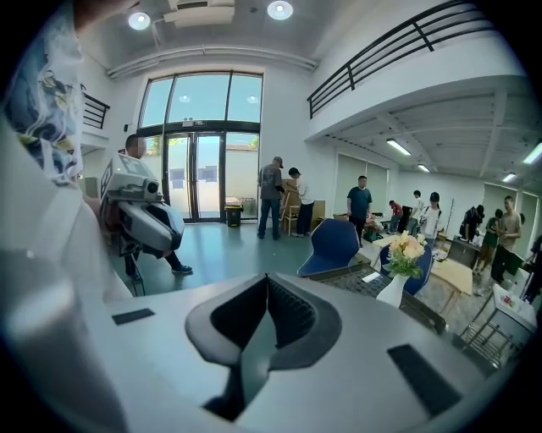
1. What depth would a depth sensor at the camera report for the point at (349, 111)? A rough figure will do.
163 centimetres
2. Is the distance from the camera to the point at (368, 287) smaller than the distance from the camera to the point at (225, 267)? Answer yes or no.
yes
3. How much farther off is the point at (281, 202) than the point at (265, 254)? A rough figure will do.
80 centimetres
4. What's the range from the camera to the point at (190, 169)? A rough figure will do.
297 centimetres
